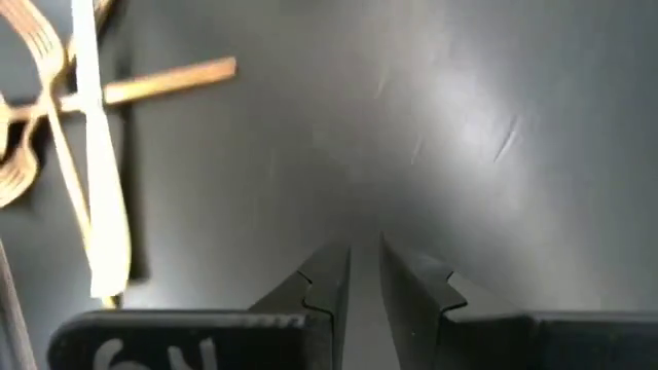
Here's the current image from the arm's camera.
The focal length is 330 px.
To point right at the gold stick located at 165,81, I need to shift twelve centimetres to the left and four centimetres up.
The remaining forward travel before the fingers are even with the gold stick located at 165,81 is thirteen centimetres.
